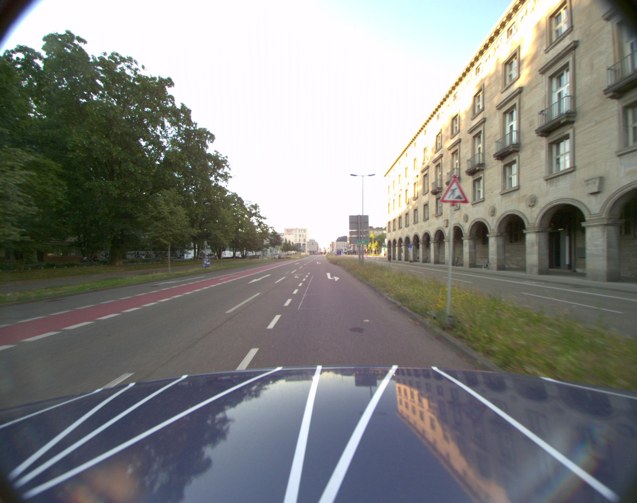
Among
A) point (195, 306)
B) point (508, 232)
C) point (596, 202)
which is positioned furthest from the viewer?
point (508, 232)

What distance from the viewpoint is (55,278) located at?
1417 cm

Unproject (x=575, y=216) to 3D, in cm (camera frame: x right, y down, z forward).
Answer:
(1846, -271, 1611)

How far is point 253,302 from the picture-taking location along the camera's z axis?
7838mm

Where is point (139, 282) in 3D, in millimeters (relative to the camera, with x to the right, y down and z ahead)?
(-11066, 1726, 13724)

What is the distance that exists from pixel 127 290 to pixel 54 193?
6.86 m

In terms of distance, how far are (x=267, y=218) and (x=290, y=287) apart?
47.5 m

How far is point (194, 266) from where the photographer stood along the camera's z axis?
28114mm

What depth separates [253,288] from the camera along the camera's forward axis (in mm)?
10989

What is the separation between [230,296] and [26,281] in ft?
44.9

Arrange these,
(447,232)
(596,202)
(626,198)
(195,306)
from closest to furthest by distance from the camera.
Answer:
(195,306), (626,198), (596,202), (447,232)

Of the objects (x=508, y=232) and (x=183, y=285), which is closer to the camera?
(x=183, y=285)

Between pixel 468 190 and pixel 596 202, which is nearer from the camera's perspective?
pixel 596 202

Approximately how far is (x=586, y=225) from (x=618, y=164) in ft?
10.3

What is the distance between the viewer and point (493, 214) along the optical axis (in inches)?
761

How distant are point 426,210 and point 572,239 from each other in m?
17.4

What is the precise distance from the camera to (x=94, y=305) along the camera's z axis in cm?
823

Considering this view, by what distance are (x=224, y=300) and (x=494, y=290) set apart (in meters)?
11.8

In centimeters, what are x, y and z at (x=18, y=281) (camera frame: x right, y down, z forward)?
(-1704, 153, 1265)

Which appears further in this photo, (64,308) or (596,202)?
(596,202)

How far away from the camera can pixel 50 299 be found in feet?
29.5

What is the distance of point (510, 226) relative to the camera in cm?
2176

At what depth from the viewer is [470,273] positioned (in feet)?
63.7
